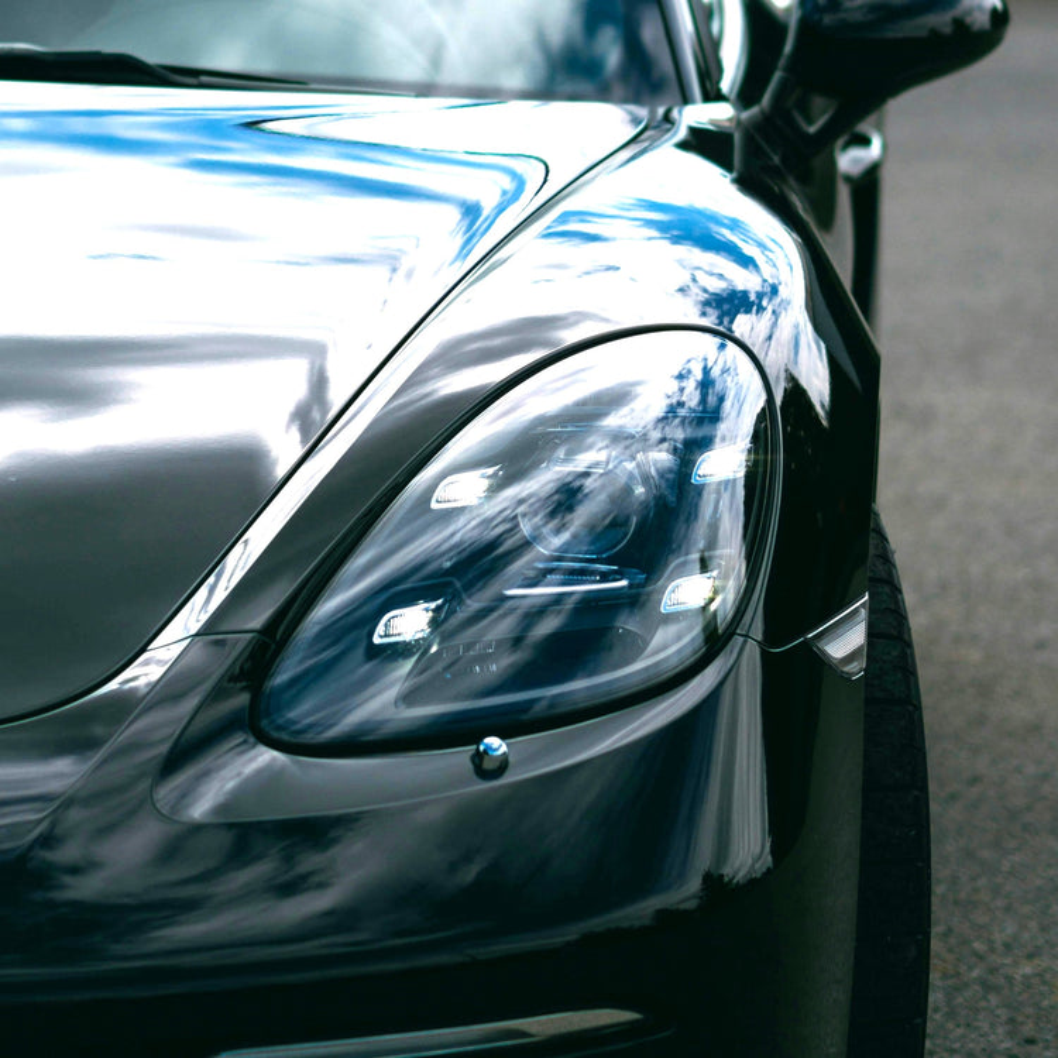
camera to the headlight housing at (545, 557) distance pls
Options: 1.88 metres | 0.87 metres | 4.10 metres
1.88 metres
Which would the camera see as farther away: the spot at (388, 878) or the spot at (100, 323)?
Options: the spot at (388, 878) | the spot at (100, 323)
the spot at (100, 323)
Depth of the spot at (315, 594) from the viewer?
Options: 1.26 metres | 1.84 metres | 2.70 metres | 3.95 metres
1.84 metres
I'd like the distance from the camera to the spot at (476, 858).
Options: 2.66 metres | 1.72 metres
1.72 metres
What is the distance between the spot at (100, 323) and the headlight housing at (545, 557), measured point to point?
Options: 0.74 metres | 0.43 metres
0.43 metres
